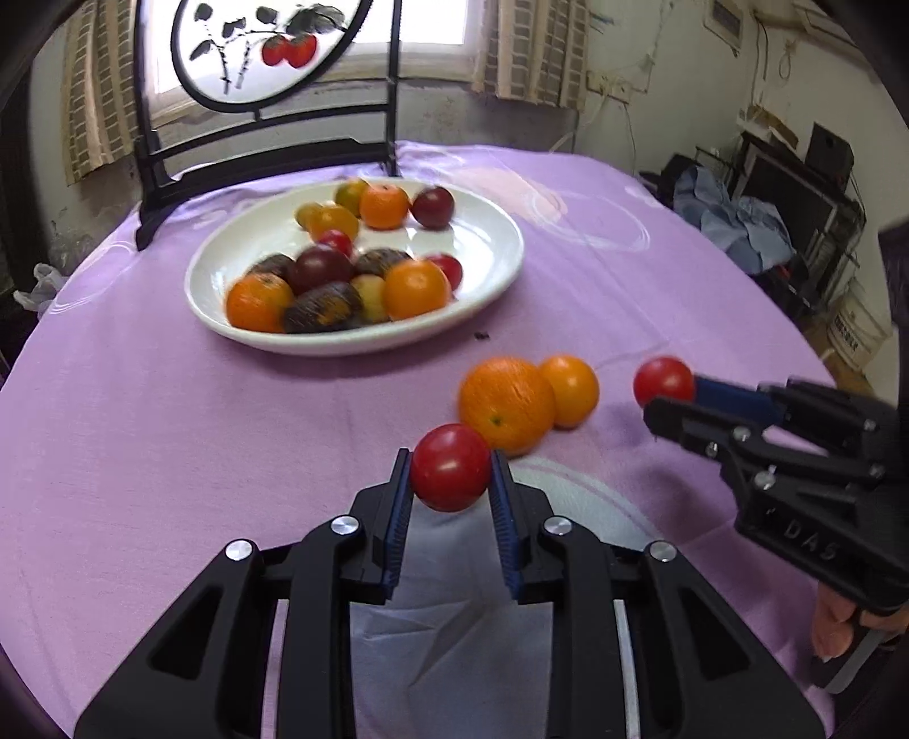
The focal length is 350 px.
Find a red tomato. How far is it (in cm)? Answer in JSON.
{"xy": [453, 460], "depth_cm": 10.5}
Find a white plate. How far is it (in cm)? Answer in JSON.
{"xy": [484, 237], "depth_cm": 27.4}
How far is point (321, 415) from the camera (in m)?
0.167
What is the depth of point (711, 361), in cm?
21.8
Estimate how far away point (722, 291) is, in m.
0.289
